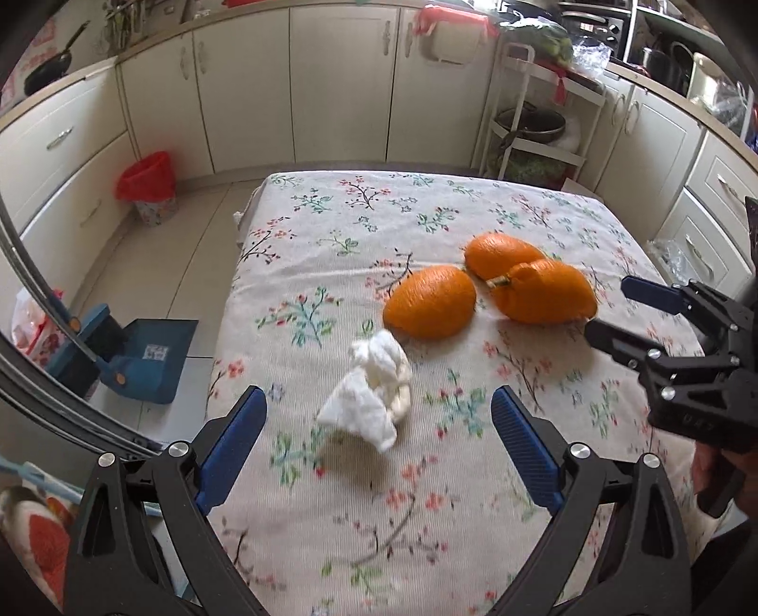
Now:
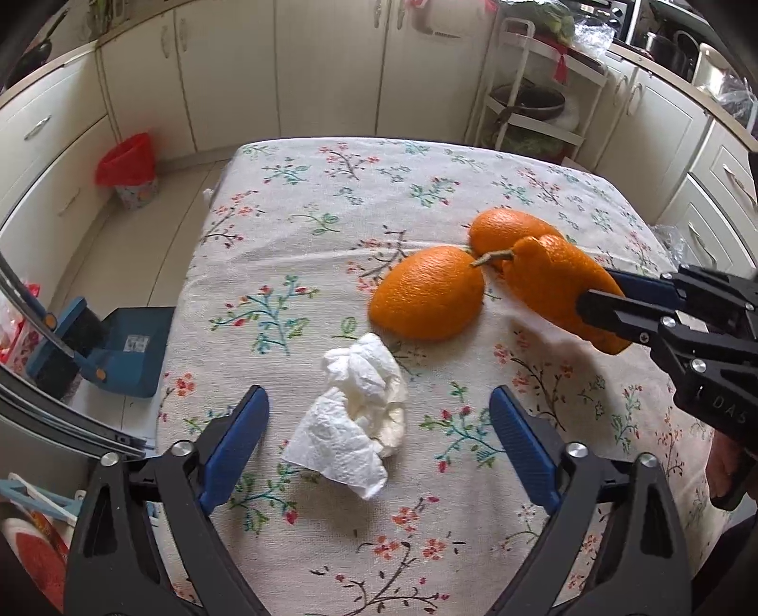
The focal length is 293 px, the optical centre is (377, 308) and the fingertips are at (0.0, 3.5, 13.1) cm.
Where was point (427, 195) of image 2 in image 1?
[431, 223]
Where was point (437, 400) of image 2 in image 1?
[436, 382]
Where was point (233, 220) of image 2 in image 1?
[270, 241]
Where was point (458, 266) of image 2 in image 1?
[454, 281]
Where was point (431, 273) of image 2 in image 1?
[432, 286]
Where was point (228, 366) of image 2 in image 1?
[272, 355]
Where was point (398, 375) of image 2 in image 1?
[406, 362]
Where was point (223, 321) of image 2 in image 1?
[267, 320]
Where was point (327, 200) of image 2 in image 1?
[348, 227]
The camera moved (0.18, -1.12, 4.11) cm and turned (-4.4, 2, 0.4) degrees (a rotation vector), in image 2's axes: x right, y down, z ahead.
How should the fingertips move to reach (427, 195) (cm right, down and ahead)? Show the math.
In image 1: (431, 223)
Lens distortion: small
Without the rotation = (431, 223) rotated by (4.4, -2, -0.4) degrees = (421, 198)
Disparity in x = 421 - 427 = -6 px, too small to triangulate
Depth ~ 20.7 cm
Right of the camera ~ 3.8 cm
Down from the camera ~ -8.5 cm
Offset = (right, down, depth) - fingertips = (3.8, -8.5, 20.7) - (0.0, 3.5, 13.1) = (3.8, -12.0, 7.6) cm
If I closed now, would that point be between the fingertips? no
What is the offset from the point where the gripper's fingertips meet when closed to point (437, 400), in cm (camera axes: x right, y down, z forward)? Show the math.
In image 1: (436, 382)
Lens distortion: small
Without the rotation = (436, 382) rotated by (4.4, -2, -0.4) degrees = (425, 358)
Disparity in y = 358 - 400 = -42 px
Pixels from centre = 358 - 308 = 50 px
Depth = (focal length * move down - pixels from centre * move ahead) / disparity = (293 * (-1.12) - 50 * 4.11) / (-42) = (-328.16 - 205.5) / (-42) = -533.66 / (-42) = 12.7 cm
Right of the camera ~ 2.8 cm
Down from the camera ~ 4.2 cm
Offset = (right, down, depth) - fingertips = (2.8, 4.2, 12.7) - (0.0, 3.5, 13.1) = (2.8, 0.7, -0.4) cm
If I closed now, would that point be between the fingertips? maybe
